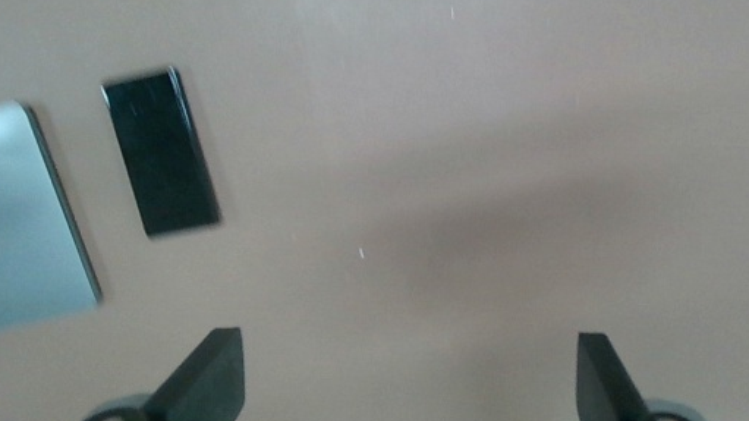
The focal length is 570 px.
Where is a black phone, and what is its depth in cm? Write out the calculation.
Position in the image: (159, 140)
Edges: (139, 77), (184, 227)
Size in the image = √((184 − 139)² + (227 − 77)²) = 157 px
Physical size ≈ 15.1 cm
Depth = focal length × physical size ÷ size in the image = 570 × 15.1 ÷ 157 = 54.8 cm
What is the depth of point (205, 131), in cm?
54.5
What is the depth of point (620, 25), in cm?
53.1
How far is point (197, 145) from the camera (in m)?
0.545
